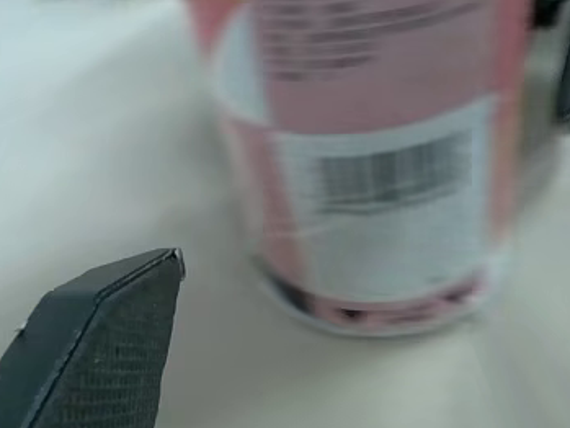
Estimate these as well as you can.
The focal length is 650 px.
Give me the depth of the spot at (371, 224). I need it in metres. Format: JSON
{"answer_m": 0.122}
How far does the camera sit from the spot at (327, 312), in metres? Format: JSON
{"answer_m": 0.141}
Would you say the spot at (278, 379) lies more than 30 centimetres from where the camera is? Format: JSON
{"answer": false}
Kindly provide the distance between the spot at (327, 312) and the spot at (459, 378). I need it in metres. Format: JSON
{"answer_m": 0.032}
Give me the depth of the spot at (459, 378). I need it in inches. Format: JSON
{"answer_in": 5.0}
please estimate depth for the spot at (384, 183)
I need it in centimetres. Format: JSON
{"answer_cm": 11.5}
